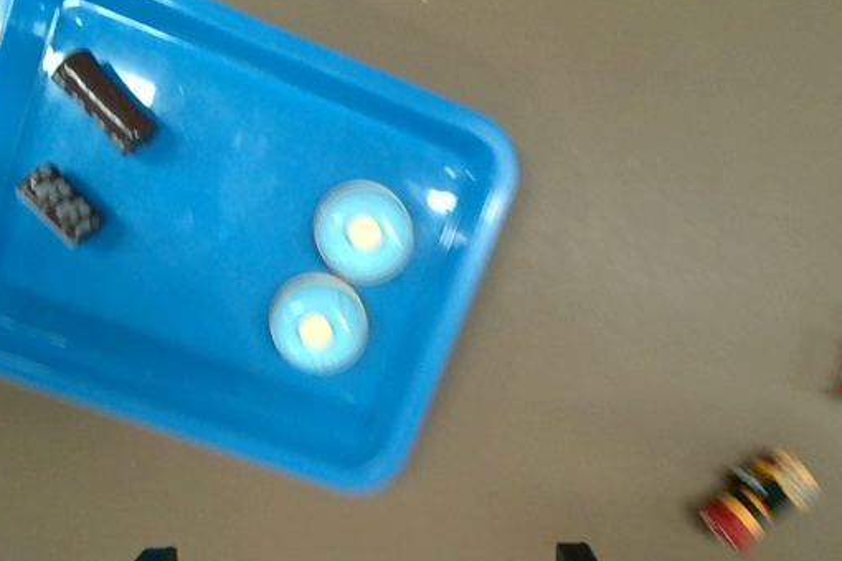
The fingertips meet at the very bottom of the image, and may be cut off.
**Question:** how much left or right till im lined up with the tray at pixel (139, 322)
**Answer:** left: 17.2 cm

**Question:** Distance from the jaw tips to the tray along the approach axis?
**Answer:** ~27.9 cm

